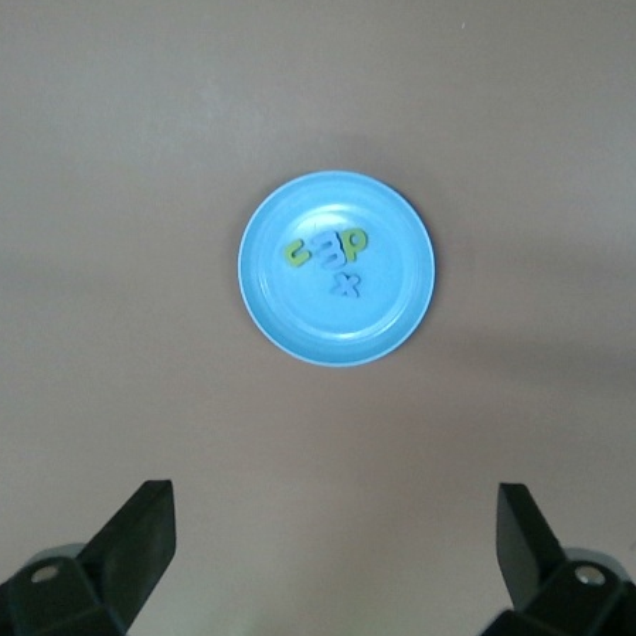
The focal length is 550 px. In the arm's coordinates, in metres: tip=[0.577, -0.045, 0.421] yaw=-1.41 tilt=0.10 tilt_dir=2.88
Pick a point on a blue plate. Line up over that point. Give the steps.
Blue plate: pixel (334, 250)
Going straight down, the gripper lands at: (376, 294)
Gap right in the image ≈ -0.041 m
Gap up in the image ≈ 0.048 m
Image right, in the arm's axes = (cos(yaw), sin(yaw)) = (cos(-1.41), sin(-1.41)) = (0.160, -0.987)
Image up, in the arm's axes = (-sin(yaw), cos(yaw)) = (0.987, 0.160)
Move = gap right × image right + gap up × image up = -0.041 × (0.160, -0.987) + 0.048 × (0.987, 0.160) = (0.041, 0.048) m
Target = tip + move = (0.577, -0.045) + (0.041, 0.048) = (0.618, 0.003) m
Distance to move = √(0.041² + 0.048²) = 0.063 m
Lined up to begin with (within 0.02 m)? 0.063 ≥ 0.02, so no
